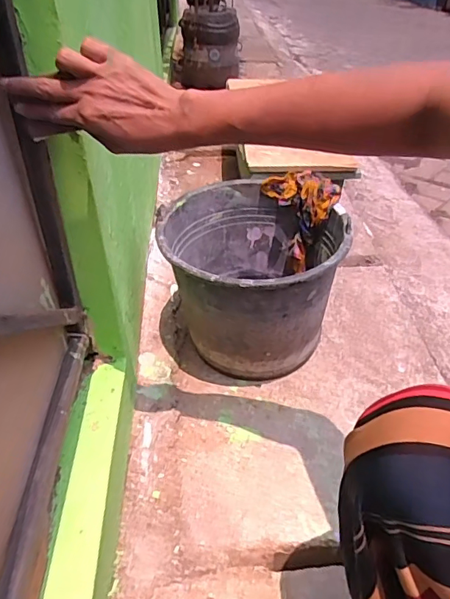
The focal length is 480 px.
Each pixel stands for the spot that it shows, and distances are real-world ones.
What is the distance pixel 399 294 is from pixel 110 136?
0.754 meters

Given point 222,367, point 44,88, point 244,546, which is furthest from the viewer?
point 222,367

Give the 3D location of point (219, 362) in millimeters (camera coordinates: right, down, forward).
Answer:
(-9, 104, 816)

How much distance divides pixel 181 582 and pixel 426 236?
3.351 ft

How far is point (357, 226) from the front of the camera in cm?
120.2

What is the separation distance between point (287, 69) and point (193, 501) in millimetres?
2494

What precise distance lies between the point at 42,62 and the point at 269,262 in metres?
0.591

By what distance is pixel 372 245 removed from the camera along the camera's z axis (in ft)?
3.710

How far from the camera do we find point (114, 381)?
0.688 meters

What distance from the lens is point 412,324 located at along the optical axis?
926 mm

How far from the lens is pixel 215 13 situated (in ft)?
6.176

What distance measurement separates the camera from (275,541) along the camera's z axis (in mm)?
643

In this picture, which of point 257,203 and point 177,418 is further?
point 257,203

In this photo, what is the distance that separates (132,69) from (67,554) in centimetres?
47.9

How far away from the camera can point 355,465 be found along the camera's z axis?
0.335 metres

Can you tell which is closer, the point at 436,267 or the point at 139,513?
the point at 139,513

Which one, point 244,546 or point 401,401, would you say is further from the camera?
point 244,546

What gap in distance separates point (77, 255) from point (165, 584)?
0.402 metres

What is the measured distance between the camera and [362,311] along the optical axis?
95.4cm

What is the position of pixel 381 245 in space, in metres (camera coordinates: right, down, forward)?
(0.379, -0.131, 1.129)

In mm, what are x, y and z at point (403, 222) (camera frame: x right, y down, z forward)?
(494, -213, 1282)

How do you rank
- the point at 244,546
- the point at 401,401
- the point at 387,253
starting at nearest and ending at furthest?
the point at 401,401 < the point at 244,546 < the point at 387,253

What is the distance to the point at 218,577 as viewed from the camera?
0.602m
